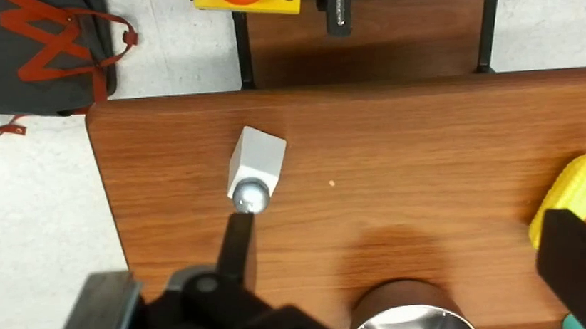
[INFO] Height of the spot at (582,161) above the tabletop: 0.016 m
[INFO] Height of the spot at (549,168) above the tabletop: 0.000 m
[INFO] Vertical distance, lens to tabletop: 0.367 m
